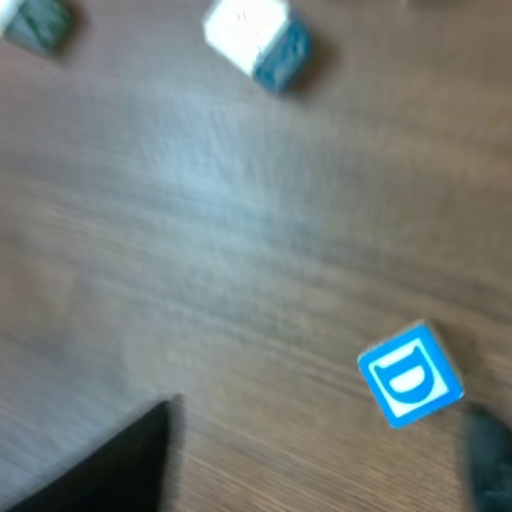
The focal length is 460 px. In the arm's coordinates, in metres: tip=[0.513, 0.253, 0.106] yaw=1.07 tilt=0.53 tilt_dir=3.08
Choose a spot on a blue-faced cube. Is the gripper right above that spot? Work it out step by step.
Blue-faced cube: pixel (407, 369)
Going straight down, the gripper lands at: (376, 353)
Error right in the picture ≈ 0.013 m
Error up in the picture ≈ -0.004 m
Picture right, in the arm's axes = (cos(yaw), sin(yaw)) = (cos(1.07), sin(1.07)) = (0.480, 0.877)
Picture up, in the arm's axes = (-sin(yaw), cos(yaw)) = (-0.877, 0.480)
Move = error right * picture right + error up * picture up = 0.013 * (0.480, 0.877) + (-0.004) * (-0.877, 0.480) = (0.010, 0.009) m
Target = tip + move = (0.513, 0.253) + (0.010, 0.009) = (0.523, 0.262) m
Distance to move = sqrt(0.010^2 + 0.009^2) = 0.013 m
Lined up (within 0.02 m)? 0.013 < 0.02, so yes
